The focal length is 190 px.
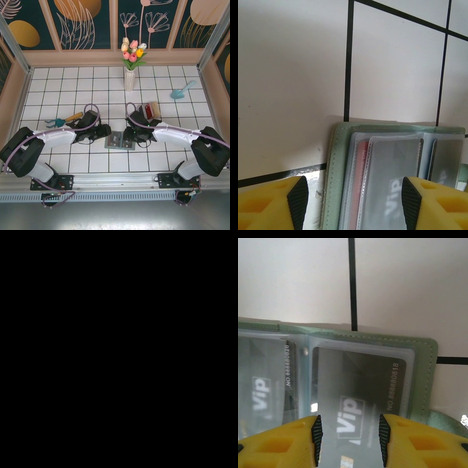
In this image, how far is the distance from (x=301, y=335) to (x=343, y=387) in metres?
0.042

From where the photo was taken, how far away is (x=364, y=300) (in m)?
0.109

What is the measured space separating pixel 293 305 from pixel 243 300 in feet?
0.147

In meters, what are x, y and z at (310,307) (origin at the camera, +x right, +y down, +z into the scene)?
(-0.028, -0.029, 0.121)

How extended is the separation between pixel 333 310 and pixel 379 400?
59mm

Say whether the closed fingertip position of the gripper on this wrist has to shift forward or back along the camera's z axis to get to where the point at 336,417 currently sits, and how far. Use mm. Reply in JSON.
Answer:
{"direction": "forward", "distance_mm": 25}

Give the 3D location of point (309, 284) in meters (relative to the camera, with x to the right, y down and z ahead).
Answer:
(-0.027, -0.043, 0.118)

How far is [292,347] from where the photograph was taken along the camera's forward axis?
0.118 metres

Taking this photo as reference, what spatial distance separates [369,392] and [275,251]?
108mm

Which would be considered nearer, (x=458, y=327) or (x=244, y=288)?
(x=458, y=327)

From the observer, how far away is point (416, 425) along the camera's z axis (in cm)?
7.6

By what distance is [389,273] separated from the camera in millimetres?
102

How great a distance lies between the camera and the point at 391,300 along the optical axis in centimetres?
10.4

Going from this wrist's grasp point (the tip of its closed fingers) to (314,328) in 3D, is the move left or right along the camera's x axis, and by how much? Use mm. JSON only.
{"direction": "left", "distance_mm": 23}

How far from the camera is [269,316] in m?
0.132

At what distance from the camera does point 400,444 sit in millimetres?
64

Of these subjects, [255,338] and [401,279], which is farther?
[255,338]

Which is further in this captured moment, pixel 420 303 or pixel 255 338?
pixel 255 338

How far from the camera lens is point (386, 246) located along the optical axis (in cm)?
10.0

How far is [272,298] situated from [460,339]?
118 millimetres

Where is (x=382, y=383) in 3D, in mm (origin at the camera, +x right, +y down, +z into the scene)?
(16, 17, 106)

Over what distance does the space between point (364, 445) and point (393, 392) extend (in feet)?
0.131

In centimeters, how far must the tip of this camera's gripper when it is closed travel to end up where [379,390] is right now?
2.6

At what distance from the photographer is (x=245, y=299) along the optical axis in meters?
0.136

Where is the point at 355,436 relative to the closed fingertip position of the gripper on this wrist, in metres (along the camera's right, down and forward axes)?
(0.003, 0.016, 0.023)
